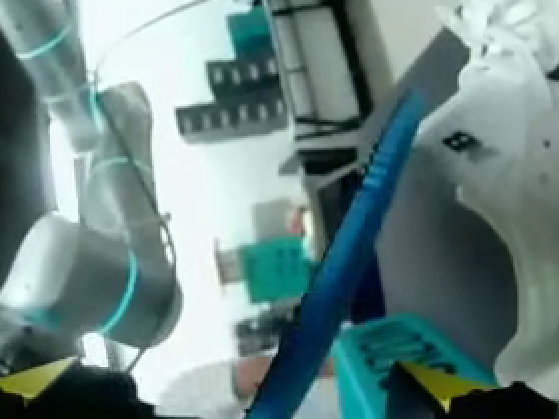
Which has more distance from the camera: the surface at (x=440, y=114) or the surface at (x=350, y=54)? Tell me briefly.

I think the surface at (x=350, y=54).

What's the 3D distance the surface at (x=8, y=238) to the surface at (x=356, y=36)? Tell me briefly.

My estimate is 10.7 feet.

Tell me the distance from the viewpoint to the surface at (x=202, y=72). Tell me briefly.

Estimated at 10.1 feet.

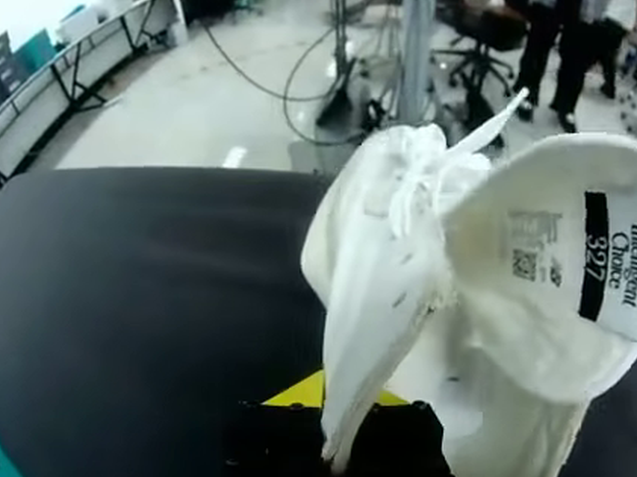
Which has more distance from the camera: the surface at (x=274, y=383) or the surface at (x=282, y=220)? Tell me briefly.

I think the surface at (x=282, y=220).

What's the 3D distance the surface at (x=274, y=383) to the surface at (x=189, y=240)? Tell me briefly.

My estimate is 0.5 feet.

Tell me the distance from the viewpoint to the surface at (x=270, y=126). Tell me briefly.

Estimated at 5.5 feet.

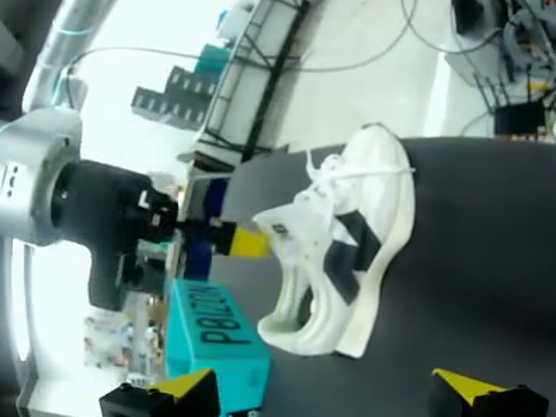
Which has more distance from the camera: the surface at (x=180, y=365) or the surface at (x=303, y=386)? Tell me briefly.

I think the surface at (x=180, y=365).

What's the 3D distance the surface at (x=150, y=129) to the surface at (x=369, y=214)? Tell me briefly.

My estimate is 10.0 feet.

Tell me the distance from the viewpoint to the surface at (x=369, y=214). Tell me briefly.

Estimated at 1.0 feet.

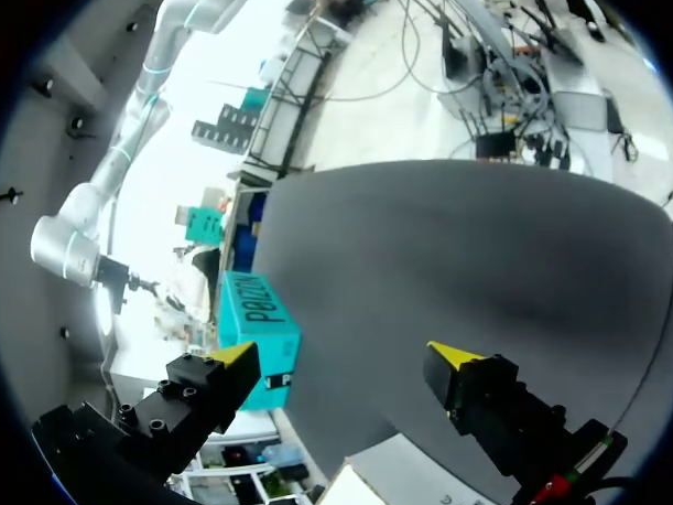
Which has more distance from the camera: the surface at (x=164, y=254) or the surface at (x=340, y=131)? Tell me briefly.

I think the surface at (x=164, y=254).

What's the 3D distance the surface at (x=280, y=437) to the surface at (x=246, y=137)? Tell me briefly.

My estimate is 12.6 feet.

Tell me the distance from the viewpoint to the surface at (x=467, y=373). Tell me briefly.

Estimated at 0.2 feet.

